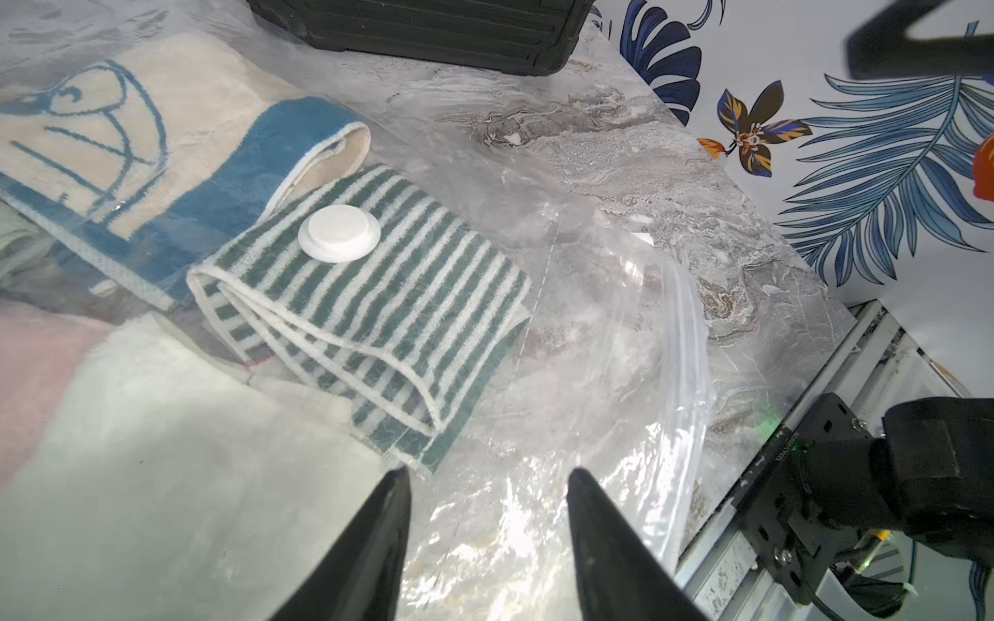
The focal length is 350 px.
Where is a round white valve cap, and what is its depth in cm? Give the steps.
Location: (339, 231)
Opposite edges: (339, 204), (339, 262)
Apparent size = 262 - 204 = 58 px
True size ≈ 4.1 cm
Distance from the camera = focal length × true size / apparent size = 350 × 4.1 / 58 = 24.7 cm
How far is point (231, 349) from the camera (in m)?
0.229
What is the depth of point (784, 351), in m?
0.393
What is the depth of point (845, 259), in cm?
49.2
